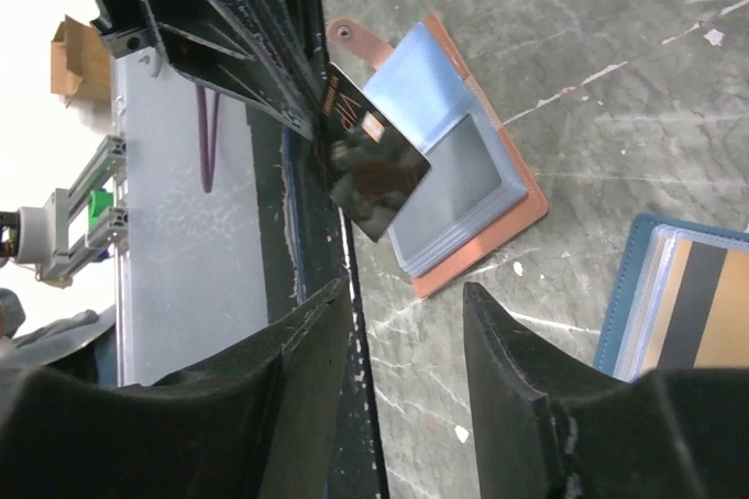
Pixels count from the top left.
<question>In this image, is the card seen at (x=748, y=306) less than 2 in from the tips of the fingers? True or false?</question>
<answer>false</answer>
